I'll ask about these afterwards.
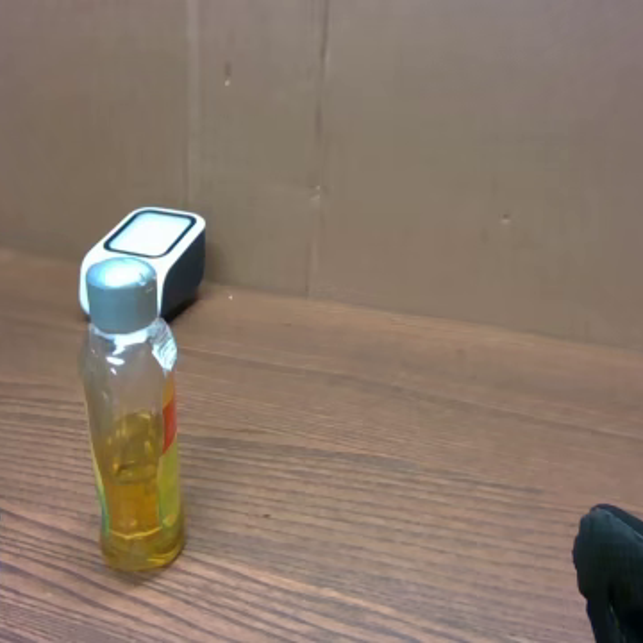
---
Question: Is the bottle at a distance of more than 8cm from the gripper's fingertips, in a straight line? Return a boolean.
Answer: True

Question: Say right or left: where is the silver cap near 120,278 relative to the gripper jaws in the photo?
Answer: left

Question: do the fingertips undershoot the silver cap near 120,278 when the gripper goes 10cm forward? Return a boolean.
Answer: True

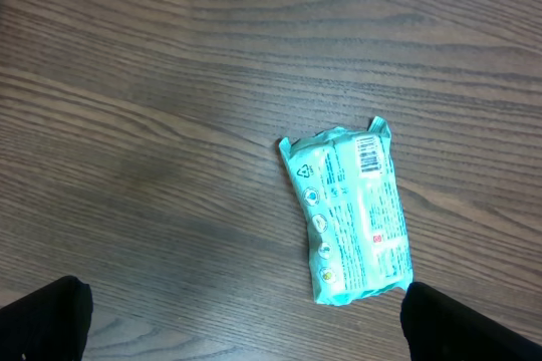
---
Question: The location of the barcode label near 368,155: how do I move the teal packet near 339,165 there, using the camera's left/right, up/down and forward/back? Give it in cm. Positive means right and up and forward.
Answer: (2.0, 0.7, 0.0)

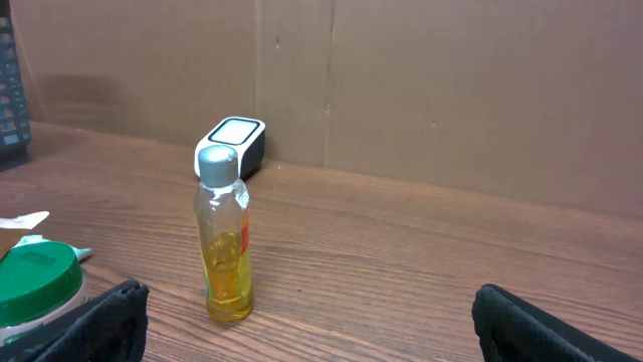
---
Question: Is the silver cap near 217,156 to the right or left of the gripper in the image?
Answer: left

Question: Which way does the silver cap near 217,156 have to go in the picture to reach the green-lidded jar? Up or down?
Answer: down

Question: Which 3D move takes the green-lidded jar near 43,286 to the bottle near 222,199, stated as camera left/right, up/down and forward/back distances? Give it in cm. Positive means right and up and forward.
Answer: (11.8, 5.9, 3.2)

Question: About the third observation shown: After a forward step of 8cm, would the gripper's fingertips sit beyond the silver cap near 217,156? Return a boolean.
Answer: False

